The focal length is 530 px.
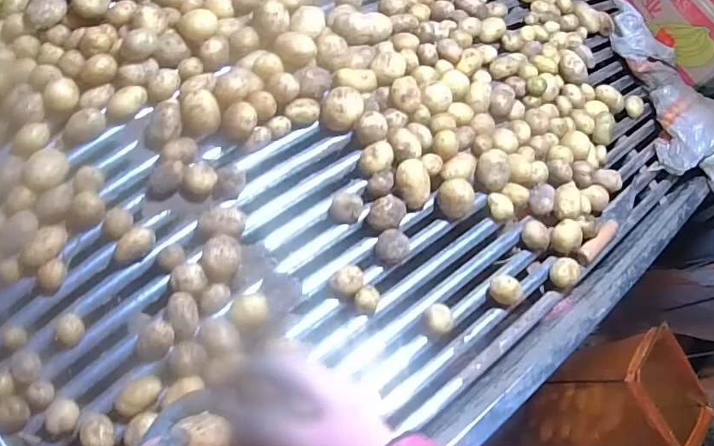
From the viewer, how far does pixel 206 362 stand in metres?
0.481

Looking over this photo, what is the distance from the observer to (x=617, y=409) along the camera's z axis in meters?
1.270

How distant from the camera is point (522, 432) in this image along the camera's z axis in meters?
1.320

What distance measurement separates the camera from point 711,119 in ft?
2.627

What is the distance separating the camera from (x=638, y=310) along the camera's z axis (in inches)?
58.35

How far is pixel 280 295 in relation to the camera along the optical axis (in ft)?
1.780

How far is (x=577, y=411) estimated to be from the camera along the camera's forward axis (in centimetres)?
130.2
